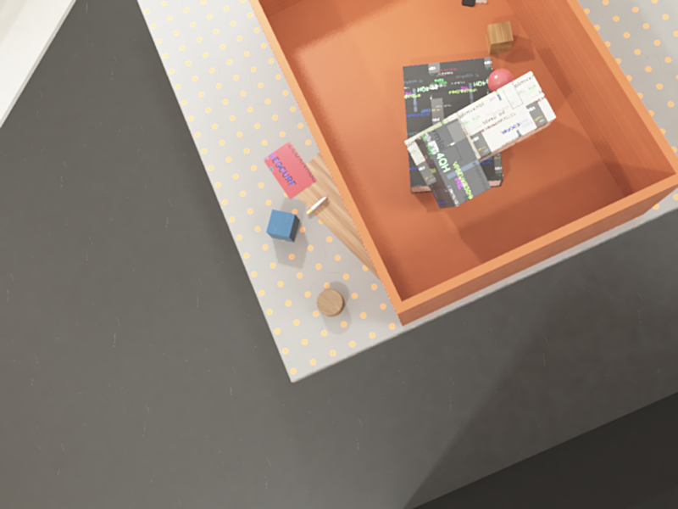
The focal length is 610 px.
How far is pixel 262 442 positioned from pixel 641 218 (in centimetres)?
109.2

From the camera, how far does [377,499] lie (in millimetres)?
1537

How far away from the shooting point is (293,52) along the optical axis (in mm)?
1059

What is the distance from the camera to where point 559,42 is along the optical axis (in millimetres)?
907

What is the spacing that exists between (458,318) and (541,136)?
28.54 inches

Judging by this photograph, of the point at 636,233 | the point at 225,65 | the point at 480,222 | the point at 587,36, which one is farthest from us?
the point at 636,233

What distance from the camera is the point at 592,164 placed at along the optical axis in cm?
94.8

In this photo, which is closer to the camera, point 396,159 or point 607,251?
point 396,159

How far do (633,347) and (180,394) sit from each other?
1.180m

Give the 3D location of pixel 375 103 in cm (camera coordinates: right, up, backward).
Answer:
(6.0, 25.1, -101.9)

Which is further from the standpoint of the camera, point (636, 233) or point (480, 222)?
point (636, 233)

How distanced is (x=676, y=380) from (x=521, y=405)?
14.79 inches

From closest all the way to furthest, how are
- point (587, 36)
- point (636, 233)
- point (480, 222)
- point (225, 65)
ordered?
point (587, 36) < point (480, 222) < point (225, 65) < point (636, 233)

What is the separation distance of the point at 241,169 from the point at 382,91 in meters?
0.270

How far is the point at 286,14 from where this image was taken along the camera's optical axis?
3.531ft

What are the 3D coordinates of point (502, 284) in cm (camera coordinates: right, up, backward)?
(24.9, -4.6, -93.2)

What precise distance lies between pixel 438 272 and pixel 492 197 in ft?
0.481

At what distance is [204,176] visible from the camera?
1784 millimetres

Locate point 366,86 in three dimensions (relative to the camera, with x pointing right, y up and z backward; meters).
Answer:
(0.046, 0.282, -1.027)

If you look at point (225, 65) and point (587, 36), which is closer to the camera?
point (587, 36)

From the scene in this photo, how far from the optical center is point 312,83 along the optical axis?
3.418 feet

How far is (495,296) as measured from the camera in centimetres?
159.9

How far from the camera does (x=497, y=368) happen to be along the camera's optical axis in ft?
5.124
